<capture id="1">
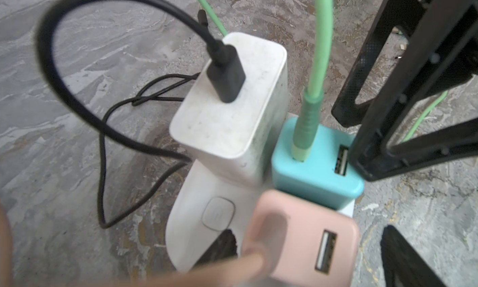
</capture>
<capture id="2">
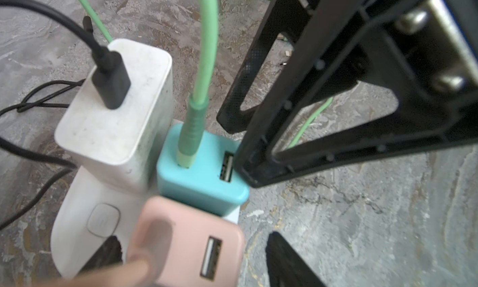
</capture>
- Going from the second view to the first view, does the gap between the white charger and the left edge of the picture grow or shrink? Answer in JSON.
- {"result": "grow"}
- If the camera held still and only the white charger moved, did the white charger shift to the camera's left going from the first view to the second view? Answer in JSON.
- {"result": "yes"}
